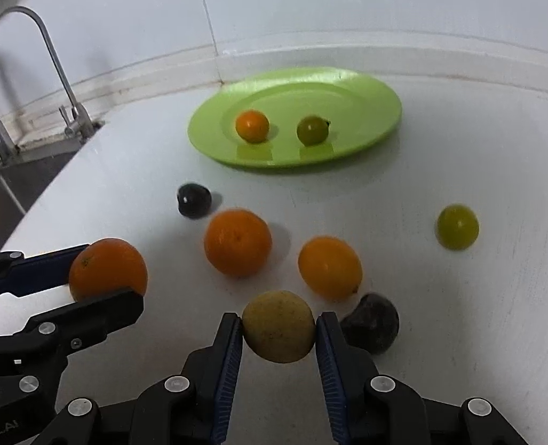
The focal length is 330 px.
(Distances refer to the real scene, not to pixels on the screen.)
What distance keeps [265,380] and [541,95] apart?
19.98 inches

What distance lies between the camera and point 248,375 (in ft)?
0.511

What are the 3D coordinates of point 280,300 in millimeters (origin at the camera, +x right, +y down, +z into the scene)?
(2, 27, 112)

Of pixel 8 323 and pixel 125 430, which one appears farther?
pixel 8 323

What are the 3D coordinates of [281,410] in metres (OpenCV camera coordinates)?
(0.003, 0.090, 0.140)

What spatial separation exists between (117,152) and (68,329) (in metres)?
0.314

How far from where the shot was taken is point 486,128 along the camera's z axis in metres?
0.284

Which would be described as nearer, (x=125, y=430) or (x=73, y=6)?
(x=125, y=430)

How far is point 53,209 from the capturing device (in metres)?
0.306

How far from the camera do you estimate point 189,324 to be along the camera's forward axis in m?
0.184

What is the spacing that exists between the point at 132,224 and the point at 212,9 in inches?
12.97

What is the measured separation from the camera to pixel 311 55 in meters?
0.407

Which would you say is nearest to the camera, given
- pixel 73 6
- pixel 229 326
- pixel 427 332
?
pixel 229 326

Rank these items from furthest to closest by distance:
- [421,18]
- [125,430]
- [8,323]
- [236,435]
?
[421,18] → [8,323] → [236,435] → [125,430]

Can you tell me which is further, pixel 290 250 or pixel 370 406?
pixel 290 250

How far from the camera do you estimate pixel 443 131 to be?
0.286 metres

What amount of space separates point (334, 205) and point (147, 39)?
413mm

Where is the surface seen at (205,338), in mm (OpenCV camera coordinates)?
(-39, 65, 175)

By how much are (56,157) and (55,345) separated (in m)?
0.478

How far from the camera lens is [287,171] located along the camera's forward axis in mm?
273

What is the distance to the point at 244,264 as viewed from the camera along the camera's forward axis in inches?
7.28

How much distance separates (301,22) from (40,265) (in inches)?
16.39

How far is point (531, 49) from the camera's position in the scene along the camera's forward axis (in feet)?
1.049
